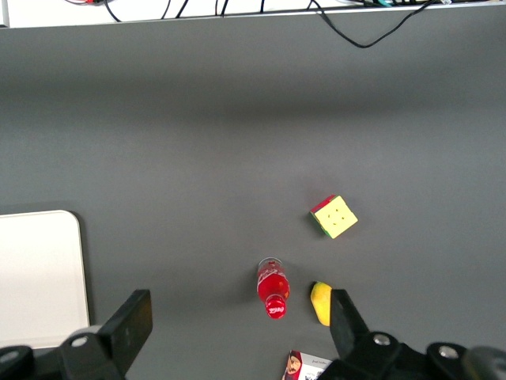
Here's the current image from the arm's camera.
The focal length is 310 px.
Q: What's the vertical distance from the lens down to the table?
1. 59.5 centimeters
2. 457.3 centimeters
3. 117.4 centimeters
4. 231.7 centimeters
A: 1. 59.5 centimeters
